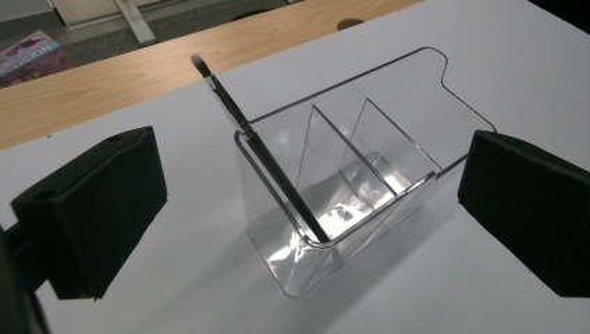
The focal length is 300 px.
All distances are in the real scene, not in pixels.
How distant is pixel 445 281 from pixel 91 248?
0.685 ft

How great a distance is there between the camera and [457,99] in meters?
0.17

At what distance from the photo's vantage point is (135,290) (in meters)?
0.18

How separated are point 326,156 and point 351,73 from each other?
16.0cm

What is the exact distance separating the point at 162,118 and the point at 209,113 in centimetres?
3.9

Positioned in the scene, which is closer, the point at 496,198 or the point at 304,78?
the point at 496,198

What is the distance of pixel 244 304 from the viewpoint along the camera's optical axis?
182mm

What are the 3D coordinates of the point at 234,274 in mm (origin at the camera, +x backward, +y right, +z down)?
(-191, -38, 68)

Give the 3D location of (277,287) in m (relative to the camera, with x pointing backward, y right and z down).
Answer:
(-0.189, -0.011, 0.075)

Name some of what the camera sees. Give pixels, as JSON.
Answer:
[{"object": "organizer", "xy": [376, 181]}, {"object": "brush", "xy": [278, 178]}]

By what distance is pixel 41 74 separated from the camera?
1079 millimetres

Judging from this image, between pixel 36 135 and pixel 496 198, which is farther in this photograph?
pixel 36 135

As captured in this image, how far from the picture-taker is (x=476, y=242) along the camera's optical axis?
21.9cm

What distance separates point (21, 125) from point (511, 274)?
0.41 meters

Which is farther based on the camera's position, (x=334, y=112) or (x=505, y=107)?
(x=505, y=107)

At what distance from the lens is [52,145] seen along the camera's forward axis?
22.7cm

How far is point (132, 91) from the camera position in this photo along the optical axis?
0.29 metres

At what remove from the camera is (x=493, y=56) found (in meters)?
0.35
